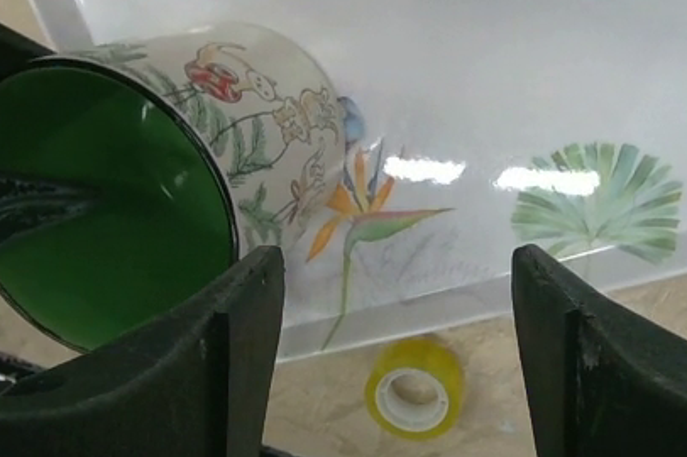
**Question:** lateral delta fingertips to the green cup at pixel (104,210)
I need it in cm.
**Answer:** Something like 9.6 cm left.

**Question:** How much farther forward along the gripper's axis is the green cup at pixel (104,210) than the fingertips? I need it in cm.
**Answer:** About 4.8 cm, forward only.

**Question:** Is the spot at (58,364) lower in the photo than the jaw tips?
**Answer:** Yes.

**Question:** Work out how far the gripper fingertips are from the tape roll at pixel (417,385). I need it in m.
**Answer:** It measures 0.204 m.

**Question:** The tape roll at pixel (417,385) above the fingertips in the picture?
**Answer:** No.

